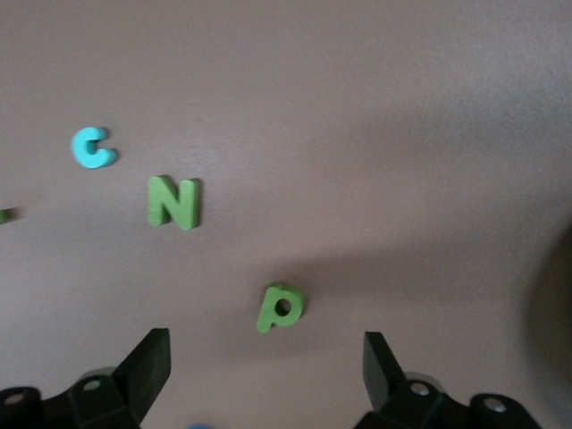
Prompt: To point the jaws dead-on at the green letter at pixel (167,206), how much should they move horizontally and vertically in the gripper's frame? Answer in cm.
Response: 6.5 cm left, 6.5 cm up.

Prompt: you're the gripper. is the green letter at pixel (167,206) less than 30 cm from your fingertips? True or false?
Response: True.

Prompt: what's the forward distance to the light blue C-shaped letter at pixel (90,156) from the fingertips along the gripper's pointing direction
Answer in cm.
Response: About 5.9 cm.

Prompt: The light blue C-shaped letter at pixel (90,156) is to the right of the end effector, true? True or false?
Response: False.

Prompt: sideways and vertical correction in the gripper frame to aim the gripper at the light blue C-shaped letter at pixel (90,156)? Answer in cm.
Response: 11.4 cm left, 9.6 cm up.

